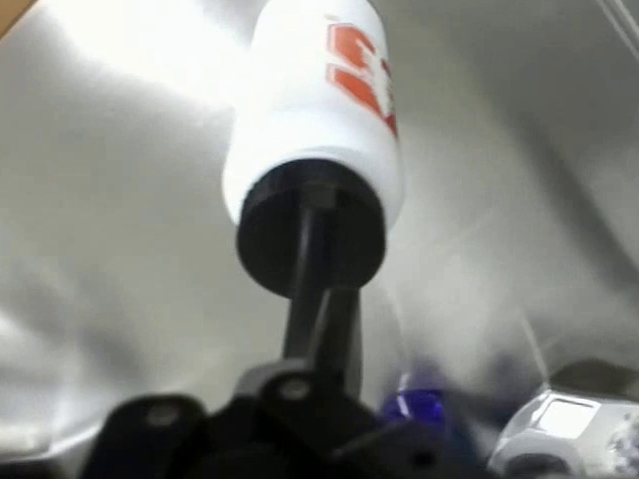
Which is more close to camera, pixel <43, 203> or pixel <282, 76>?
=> Pixel <282, 76> is the nearer one.
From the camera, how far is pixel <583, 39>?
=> 532 millimetres from the camera.
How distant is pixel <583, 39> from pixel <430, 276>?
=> About 249 millimetres apart.
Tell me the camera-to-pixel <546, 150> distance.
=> Somewhere near 588 millimetres.
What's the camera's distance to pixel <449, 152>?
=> Roughly 591 millimetres.
